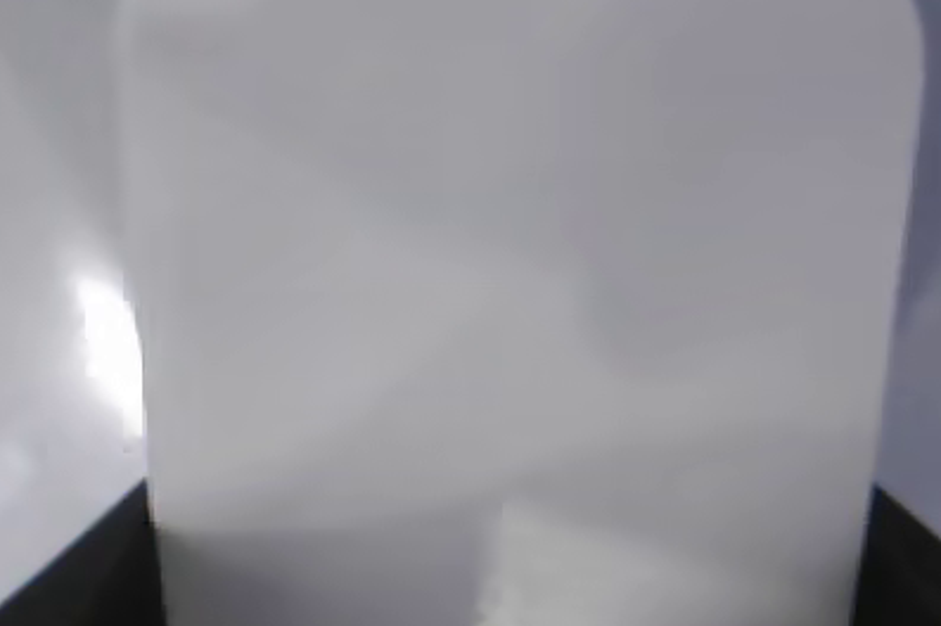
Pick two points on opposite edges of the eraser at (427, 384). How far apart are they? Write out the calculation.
Physical span ≈ 6.1 cm
Opposite edges: (145, 384), (882, 384)
Span in pixels = 882 - 145 = 737 px
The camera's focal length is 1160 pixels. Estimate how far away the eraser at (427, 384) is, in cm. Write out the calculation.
Distance from the camera = focal length × physical span / span in pixels = 1160 × 6.1 / 737 = 9.6 cm
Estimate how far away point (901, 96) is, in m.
0.088
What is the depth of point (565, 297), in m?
0.095
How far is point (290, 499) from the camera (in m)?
0.101
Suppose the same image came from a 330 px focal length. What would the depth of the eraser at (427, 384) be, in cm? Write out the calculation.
Distance from the camera = focal length × physical span / span in pixels = 330 × 6.1 / 737 = 2.7 cm
